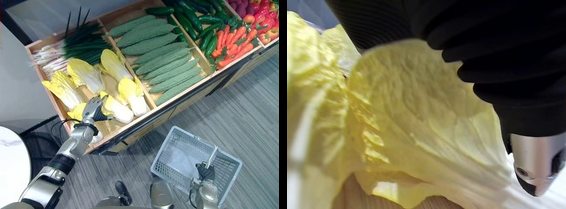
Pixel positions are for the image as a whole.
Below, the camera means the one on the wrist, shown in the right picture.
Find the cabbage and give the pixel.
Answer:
(418, 131)

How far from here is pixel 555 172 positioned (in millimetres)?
65

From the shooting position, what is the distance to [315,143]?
8.6 centimetres

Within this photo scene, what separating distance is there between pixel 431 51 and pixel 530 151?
3.95 inches

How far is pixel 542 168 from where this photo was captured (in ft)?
0.212

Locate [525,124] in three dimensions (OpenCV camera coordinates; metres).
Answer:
(0.040, 0.006, 0.055)

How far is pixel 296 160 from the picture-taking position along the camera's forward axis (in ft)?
0.247

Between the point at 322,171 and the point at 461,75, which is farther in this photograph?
the point at 322,171

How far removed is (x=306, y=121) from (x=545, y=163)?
14.6 centimetres

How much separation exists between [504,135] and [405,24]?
92 millimetres

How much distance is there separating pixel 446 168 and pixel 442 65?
90 mm

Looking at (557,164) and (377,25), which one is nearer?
(557,164)

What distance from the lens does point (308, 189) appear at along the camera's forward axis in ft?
0.247

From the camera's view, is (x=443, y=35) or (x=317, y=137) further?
(x=317, y=137)

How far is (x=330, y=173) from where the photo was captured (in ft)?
0.294

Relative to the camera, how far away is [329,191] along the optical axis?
3.38 inches

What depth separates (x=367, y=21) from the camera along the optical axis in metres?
0.094

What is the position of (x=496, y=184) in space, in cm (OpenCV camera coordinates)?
(5.3, 5.9, 10.3)
